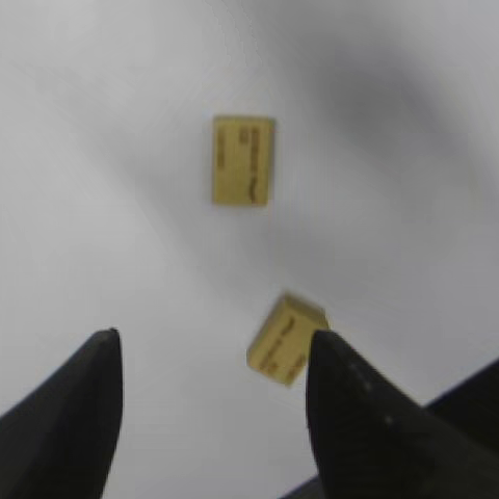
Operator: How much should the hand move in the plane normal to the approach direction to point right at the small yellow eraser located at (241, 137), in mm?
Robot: 11 to the right, 40 up
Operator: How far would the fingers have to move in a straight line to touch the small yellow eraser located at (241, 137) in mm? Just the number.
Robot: 98
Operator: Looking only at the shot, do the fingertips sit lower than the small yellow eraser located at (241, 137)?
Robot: yes
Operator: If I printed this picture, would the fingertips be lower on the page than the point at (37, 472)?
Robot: no
